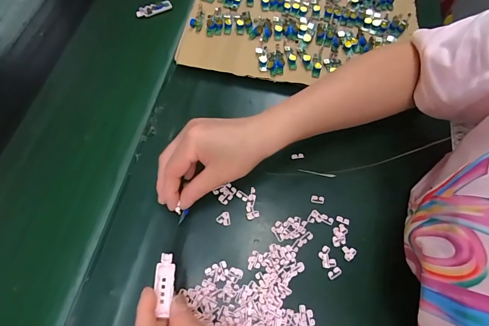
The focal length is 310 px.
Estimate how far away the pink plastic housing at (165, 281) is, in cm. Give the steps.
Opposite edges: (166, 253), (161, 318)
Actual size ≈ 5.8 cm
Size in pixels = √((166 - 161)² + (318 - 253)²) = 65 px
Depth = focal length × actual size / size in pixels = 310 × 5.8 / 65 = 27.7 cm
